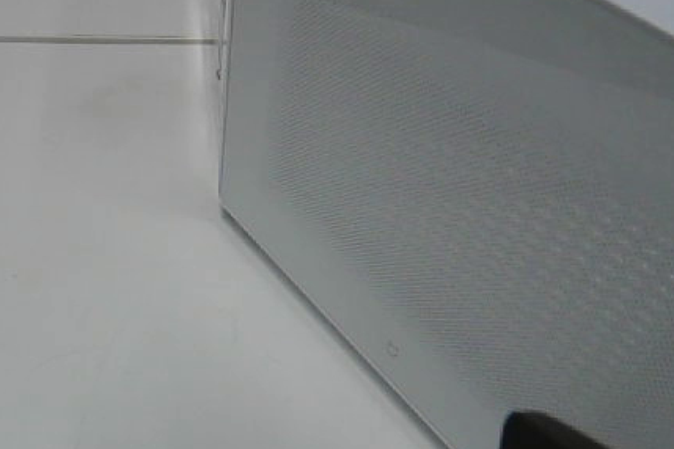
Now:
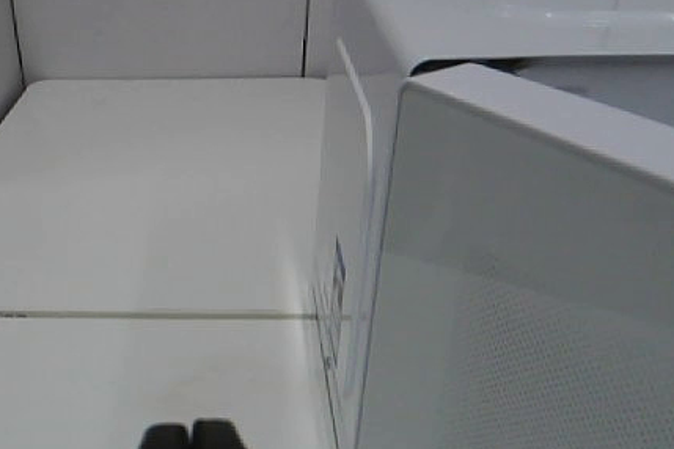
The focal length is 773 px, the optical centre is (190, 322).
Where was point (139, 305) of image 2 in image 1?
[60, 31]
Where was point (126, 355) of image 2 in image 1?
[52, 73]
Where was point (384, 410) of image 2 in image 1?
[243, 84]
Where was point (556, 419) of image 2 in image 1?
[338, 65]
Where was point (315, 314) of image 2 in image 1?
[212, 40]
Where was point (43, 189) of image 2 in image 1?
out of view
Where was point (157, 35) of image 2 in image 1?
out of view
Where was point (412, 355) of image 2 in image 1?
[259, 35]
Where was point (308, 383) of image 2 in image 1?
[204, 95]
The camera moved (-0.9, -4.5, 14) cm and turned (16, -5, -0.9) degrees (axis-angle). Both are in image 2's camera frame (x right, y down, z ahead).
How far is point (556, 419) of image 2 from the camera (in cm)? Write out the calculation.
Match in image 1: (338, 65)
Lens distortion: small
Corrected for the turn = (338, 65) rotated by (-16, 5, 0.9) degrees = (403, 290)
Parallax in x = 403 − 556 = -153 px
Pixels from centre = 403 − 190 = 213 px
Depth = (focal length × move right − pixels from centre × move ahead) / parallax = (773 × (-0.9) − 213 × 14) / (-153) = (-695.7 − 2982) / (-153) = -3677.7 / (-153) = 24.0 cm
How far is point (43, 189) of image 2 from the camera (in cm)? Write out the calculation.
Match in image 1: out of view, so can't triangulate
Estimated depth ≈ 81.2 cm
